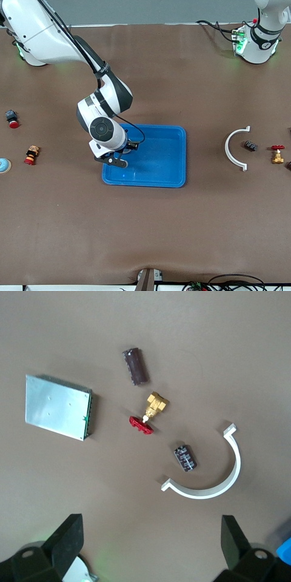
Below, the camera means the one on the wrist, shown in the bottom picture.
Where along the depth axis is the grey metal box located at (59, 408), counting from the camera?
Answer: 453 millimeters
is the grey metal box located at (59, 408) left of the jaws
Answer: yes
